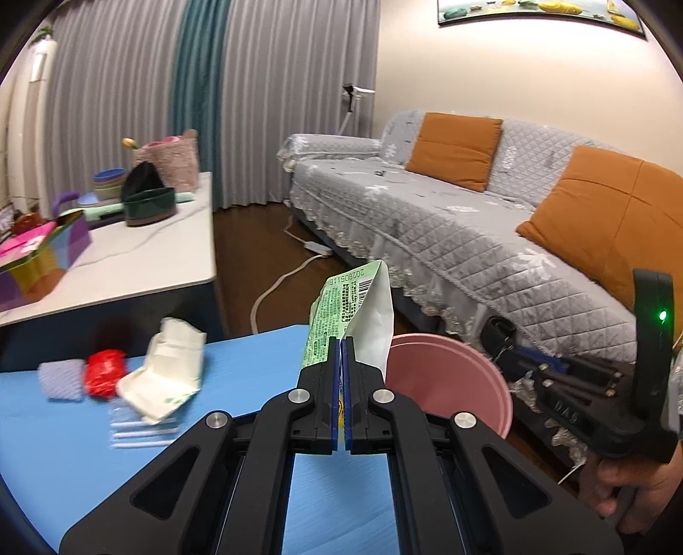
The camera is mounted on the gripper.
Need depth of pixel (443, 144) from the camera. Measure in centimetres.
115.8 cm.

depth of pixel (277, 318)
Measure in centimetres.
86.5 cm.

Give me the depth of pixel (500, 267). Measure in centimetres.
48.2 cm.

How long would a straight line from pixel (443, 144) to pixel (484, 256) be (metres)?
0.929 m.

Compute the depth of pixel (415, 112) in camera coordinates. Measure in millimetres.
1458 mm.

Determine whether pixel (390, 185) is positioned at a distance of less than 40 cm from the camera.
No.

